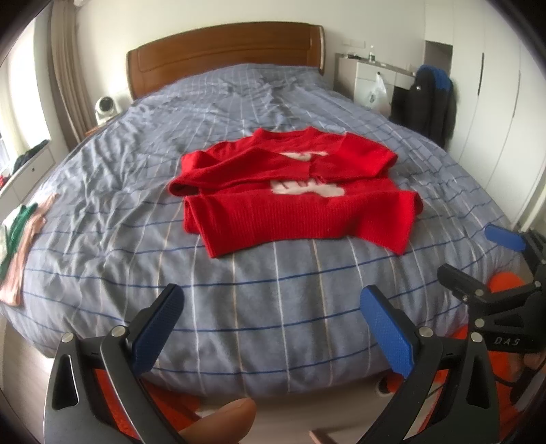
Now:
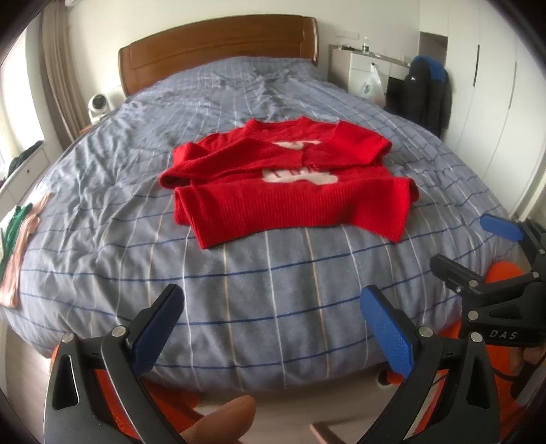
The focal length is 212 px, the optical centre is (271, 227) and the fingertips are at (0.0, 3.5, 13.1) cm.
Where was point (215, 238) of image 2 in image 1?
[224, 247]
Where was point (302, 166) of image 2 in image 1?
[309, 178]
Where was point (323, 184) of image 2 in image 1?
[330, 196]
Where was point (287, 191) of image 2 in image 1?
[295, 202]
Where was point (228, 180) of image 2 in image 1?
[237, 190]
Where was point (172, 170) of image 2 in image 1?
[181, 177]
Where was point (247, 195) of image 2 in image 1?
[256, 205]
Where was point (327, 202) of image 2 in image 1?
[333, 214]
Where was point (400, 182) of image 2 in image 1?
[405, 195]
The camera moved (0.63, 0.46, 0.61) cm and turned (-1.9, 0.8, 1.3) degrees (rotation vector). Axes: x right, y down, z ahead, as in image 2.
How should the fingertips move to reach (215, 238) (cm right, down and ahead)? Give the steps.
In image 1: (224, 247)
Lens distortion: small
With the camera's turn undone = (224, 247) rotated by (1.9, -0.8, -1.3) degrees = (221, 241)
Shift in x = 221 - 215 = 6 px, too small to triangulate
Estimated depth ~ 23.9 cm
Right of the camera ~ -6.5 cm
Down from the camera ~ 1.3 cm
Offset = (right, down, depth) - fingertips = (-6.5, 1.3, 23.9) - (0.0, 3.5, 13.1) = (-6.5, -2.2, 10.8) cm
Would the fingertips close on that exact spot? no
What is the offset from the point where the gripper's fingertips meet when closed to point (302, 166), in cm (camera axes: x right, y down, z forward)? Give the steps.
In image 1: (309, 178)
Lens distortion: small
With the camera's turn undone = (309, 178) rotated by (1.9, -0.8, -1.3) degrees = (305, 170)
Shift in y = 170 - 166 = 4 px, too small to triangulate
Estimated depth ~ 33.3 cm
Right of the camera ~ 5.0 cm
Down from the camera ~ -9.9 cm
Offset = (right, down, depth) - fingertips = (5.0, -9.9, 33.3) - (0.0, 3.5, 13.1) = (5.0, -13.4, 20.2) cm
Would the fingertips close on that exact spot? no
